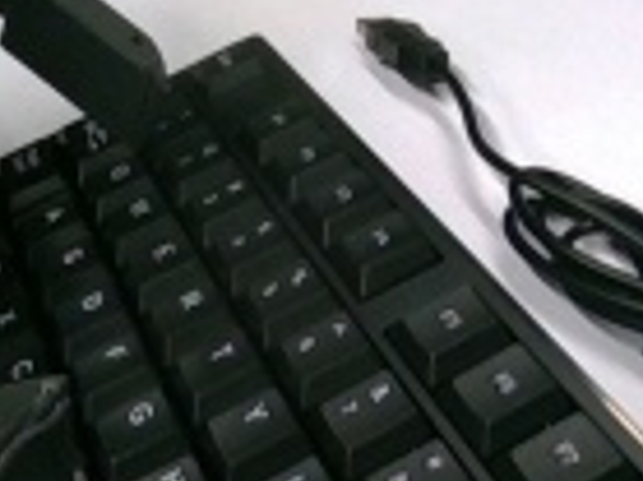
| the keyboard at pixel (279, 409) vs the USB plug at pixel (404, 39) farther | The USB plug. |
